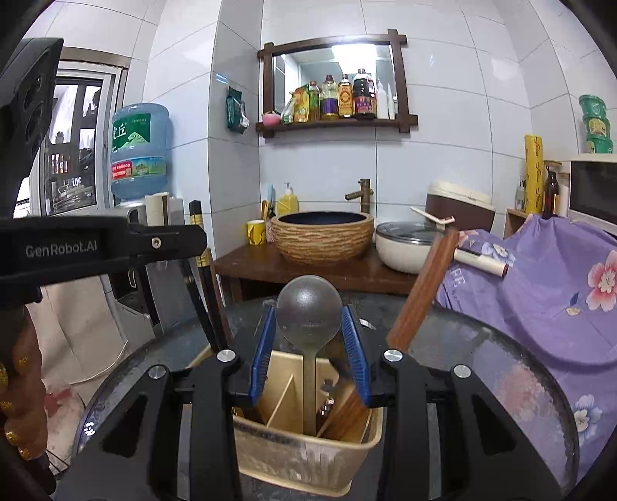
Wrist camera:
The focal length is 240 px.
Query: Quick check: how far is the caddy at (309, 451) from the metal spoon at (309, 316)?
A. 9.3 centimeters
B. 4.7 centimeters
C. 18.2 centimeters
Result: A.
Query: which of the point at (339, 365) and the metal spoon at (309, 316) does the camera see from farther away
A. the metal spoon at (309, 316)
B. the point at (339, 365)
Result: B.
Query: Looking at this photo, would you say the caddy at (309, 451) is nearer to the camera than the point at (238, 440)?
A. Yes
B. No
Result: A.
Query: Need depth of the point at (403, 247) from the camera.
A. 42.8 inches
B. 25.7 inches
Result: B.
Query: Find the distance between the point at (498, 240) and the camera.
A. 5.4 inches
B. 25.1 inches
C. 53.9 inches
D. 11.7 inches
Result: B.
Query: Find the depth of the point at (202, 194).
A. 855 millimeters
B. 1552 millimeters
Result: A.
